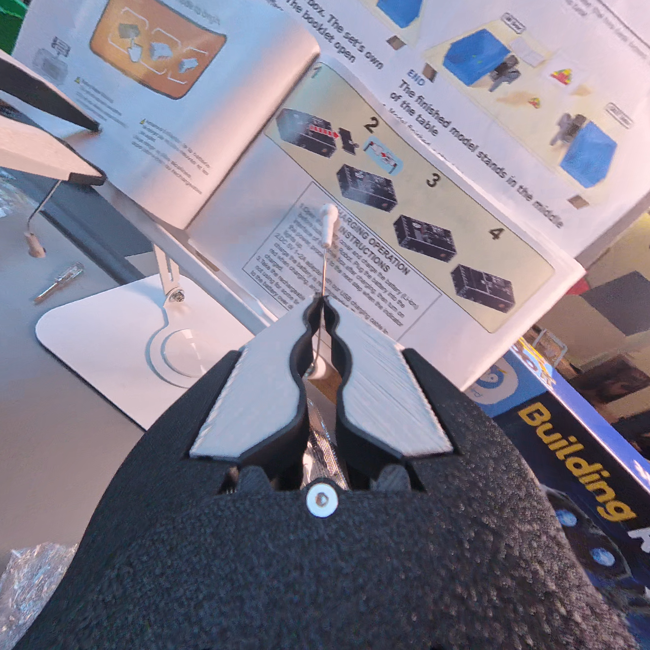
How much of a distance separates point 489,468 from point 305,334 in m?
0.07

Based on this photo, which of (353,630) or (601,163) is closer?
(353,630)

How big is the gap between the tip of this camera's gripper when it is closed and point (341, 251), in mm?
31

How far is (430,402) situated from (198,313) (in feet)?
1.06

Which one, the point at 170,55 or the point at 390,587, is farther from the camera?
the point at 170,55

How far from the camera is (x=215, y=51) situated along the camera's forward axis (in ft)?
0.49

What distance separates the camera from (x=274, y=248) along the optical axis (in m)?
0.16

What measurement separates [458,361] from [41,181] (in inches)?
19.87

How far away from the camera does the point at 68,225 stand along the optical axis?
1.053ft

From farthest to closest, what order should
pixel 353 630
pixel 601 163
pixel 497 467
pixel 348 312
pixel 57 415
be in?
1. pixel 57 415
2. pixel 601 163
3. pixel 348 312
4. pixel 497 467
5. pixel 353 630

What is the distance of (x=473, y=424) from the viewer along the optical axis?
7.1 centimetres

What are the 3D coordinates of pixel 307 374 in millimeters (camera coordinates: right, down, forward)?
(-11, 29, 162)

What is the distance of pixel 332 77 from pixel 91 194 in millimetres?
393

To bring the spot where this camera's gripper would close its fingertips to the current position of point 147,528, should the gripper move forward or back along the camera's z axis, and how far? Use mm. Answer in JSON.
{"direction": "back", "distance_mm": 102}

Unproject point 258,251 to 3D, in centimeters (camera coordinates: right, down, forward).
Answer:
(-4.0, -4.4, 16.5)

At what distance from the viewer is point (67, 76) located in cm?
16.7

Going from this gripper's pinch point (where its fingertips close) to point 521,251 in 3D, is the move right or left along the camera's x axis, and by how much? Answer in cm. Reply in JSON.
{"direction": "right", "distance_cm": 10.9}

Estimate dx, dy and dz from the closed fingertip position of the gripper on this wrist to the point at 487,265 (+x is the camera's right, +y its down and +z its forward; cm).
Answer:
(9.2, -1.9, 0.1)

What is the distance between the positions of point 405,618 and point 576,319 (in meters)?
1.85

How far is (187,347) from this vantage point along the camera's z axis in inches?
11.63

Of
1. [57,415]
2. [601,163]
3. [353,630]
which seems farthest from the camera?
[57,415]

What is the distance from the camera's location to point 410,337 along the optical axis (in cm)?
16.2

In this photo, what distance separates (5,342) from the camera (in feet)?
0.72

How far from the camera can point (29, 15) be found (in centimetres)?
16.8

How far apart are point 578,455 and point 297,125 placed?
292mm

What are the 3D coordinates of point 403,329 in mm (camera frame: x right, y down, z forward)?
(46, 3, 162)
